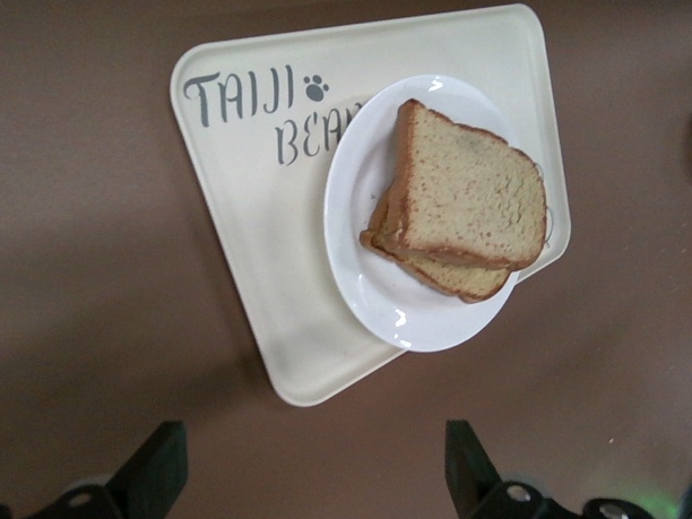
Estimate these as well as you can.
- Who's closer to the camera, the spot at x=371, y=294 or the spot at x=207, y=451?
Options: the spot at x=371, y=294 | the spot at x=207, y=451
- the spot at x=207, y=451
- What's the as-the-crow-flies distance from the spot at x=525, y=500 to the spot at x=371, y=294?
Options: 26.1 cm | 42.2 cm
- 26.1 cm
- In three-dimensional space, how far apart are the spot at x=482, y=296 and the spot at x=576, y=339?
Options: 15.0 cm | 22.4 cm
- 22.4 cm
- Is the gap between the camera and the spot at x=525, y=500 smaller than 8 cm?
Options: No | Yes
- No
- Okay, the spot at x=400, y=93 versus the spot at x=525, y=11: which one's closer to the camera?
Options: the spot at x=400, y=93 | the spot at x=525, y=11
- the spot at x=400, y=93
